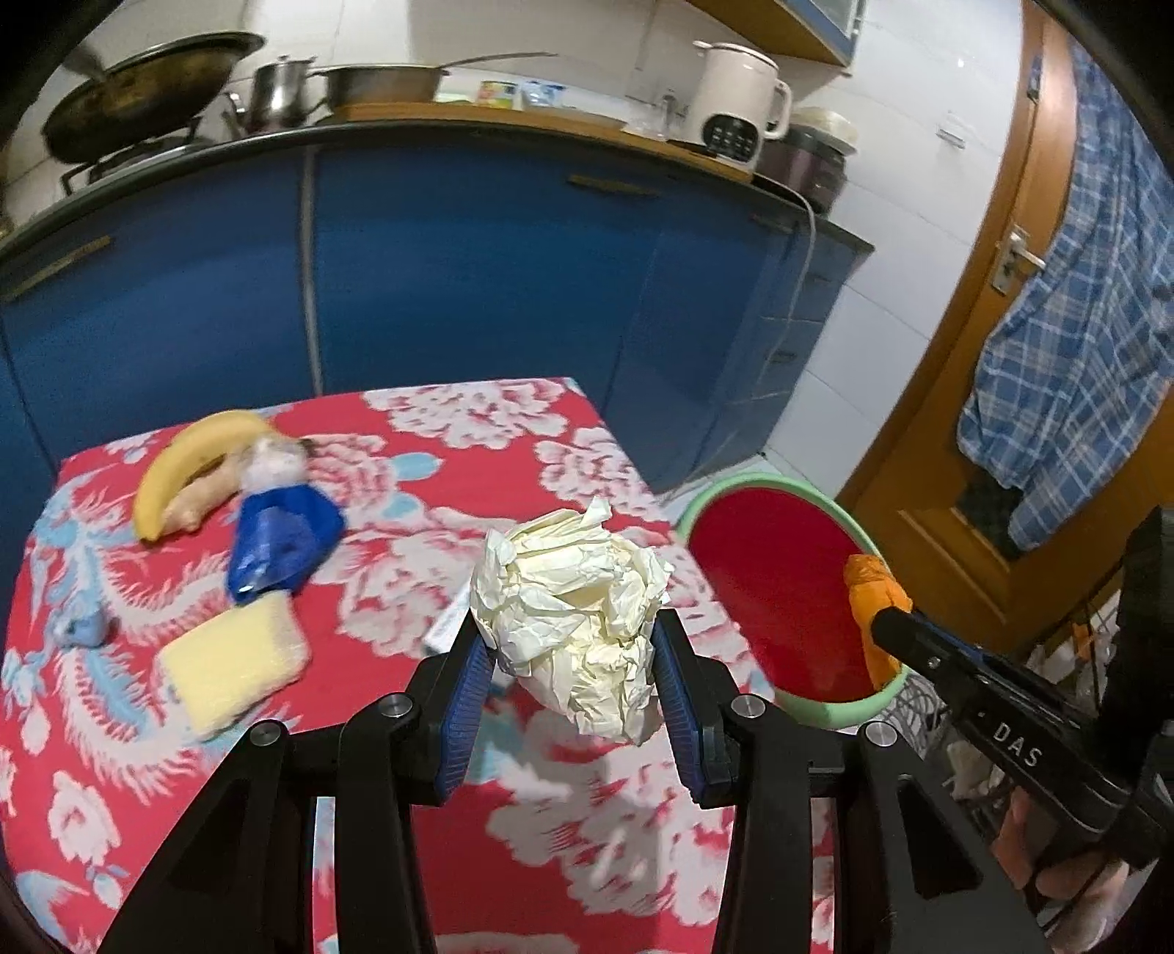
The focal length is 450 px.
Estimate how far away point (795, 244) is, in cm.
74.6
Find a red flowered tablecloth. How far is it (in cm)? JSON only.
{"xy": [439, 456], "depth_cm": 33.7}
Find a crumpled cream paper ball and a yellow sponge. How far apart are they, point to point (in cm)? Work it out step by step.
Crumpled cream paper ball: at (569, 601), depth ~ 10.4 cm
Yellow sponge: at (231, 664), depth ~ 16.8 cm
Gap across the image ~ 18.1 cm
Depth gap = 16.8 - 10.4 = 6.4 cm
Distance = sqrt(gap across the image**2 + depth gap**2) = sqrt(18.1**2 + 6.4**2) = 19.2 cm
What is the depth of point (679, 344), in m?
0.780
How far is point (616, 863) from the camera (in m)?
0.164
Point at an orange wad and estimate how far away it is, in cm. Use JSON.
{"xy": [866, 595], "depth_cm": 17.5}
